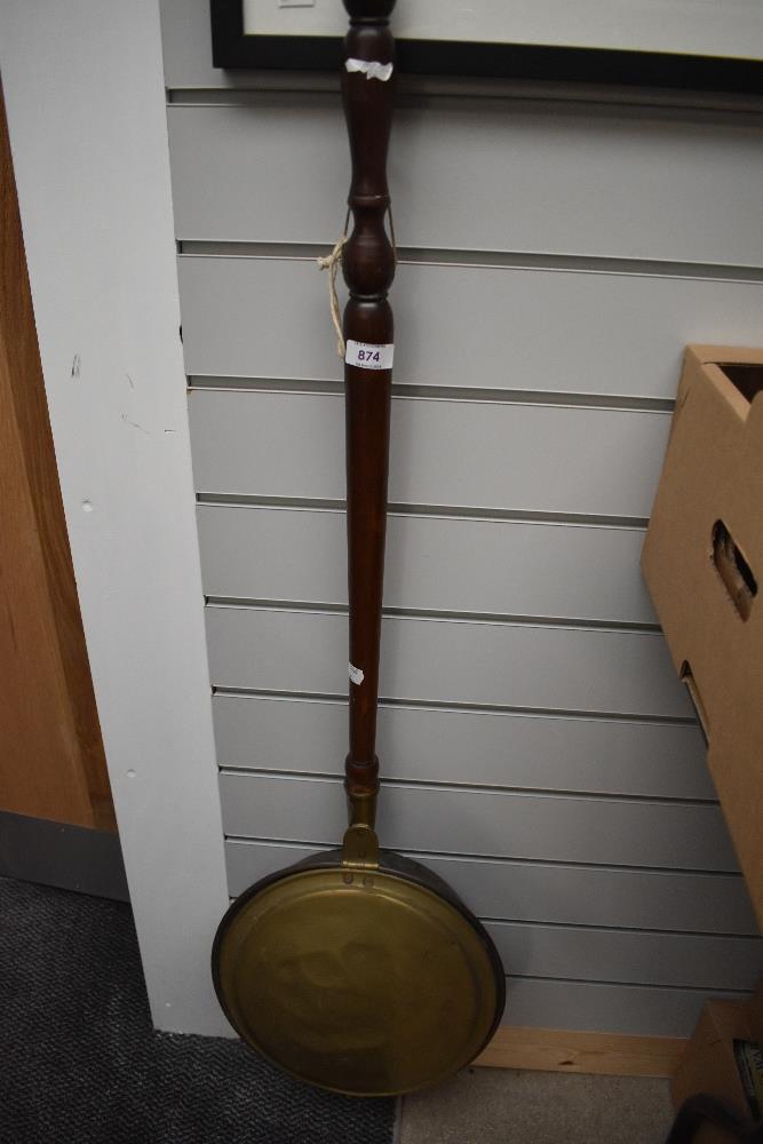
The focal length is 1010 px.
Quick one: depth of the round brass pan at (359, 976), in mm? 1038
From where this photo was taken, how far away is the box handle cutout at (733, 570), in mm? 744
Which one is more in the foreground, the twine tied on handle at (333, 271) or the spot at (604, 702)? twine tied on handle at (333, 271)
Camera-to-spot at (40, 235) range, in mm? 847
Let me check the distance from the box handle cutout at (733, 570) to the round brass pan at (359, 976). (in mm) 583
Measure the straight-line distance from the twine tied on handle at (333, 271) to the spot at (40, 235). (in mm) 251
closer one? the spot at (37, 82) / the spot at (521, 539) spot at (37, 82)
